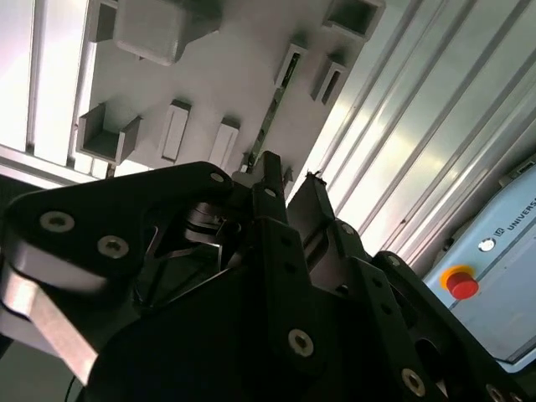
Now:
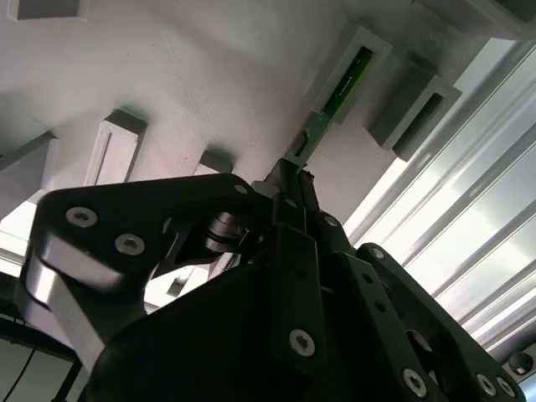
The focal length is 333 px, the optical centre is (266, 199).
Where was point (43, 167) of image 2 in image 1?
[136, 136]
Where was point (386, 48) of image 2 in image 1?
[305, 52]
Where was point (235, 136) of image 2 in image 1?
[239, 107]
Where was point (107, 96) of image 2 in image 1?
[170, 93]
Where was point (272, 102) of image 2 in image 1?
[257, 86]
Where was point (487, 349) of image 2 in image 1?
[429, 243]
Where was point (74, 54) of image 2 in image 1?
[153, 72]
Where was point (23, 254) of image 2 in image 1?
hidden
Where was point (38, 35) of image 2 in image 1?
[136, 65]
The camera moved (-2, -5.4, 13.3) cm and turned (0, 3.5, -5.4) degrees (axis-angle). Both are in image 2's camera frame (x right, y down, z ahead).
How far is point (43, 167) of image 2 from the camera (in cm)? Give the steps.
In image 1: (136, 136)
Lens distortion: small
Without the rotation = (136, 136) rotated by (0, -3.5, 5.4) degrees = (119, 121)
Disparity in x = 119 - 43 = 76 px
Pixels from centre = 119 - 266 = -147 px
Depth = (focal length * move right - pixels from centre * move ahead) / disparity = (333 * (-2) - (-147) * 13.3) / 76 = (-666 - (-1955.1)) / 76 = 1289.1 / 76 = 17.0 cm
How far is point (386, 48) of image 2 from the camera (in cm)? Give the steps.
In image 1: (305, 52)
Lens distortion: small
Without the rotation = (305, 52) rotated by (0, -3.5, 5.4) degrees = (298, 56)
Disparity in x = 298 - 386 = -88 px
Pixels from centre = 298 - 266 = 32 px
Depth = (focal length * move right - pixels from centre * move ahead) / disparity = (333 * (-2) - 32 * 13.3) / (-88) = (-666 - 425.6) / (-88) = -1091.6 / (-88) = 12.4 cm
